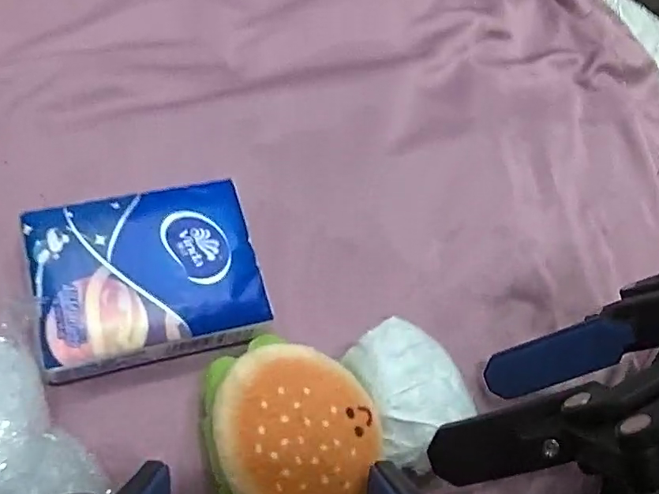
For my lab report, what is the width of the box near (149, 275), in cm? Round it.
7 centimeters
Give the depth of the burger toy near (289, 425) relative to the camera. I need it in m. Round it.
0.15 meters
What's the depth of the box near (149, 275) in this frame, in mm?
173 millimeters
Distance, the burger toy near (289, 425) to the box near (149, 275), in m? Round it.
0.06 meters
